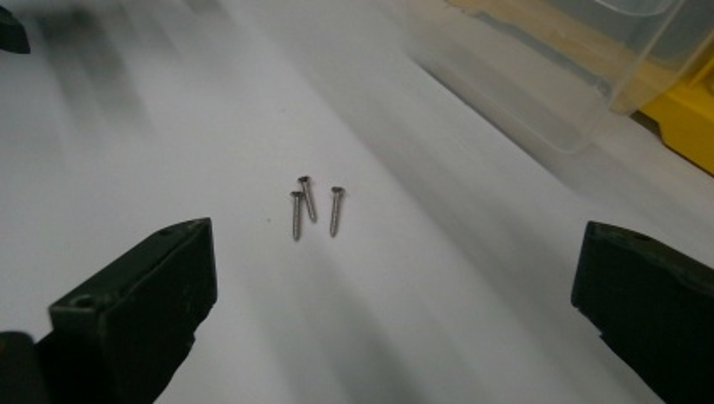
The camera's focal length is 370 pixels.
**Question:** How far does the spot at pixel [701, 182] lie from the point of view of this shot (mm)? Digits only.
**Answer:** 173

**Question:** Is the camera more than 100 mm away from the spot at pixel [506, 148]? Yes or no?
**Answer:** Yes.

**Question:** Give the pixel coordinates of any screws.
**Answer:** [312, 206]

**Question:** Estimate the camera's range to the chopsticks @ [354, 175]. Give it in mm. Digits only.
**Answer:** No chopsticks in this image.

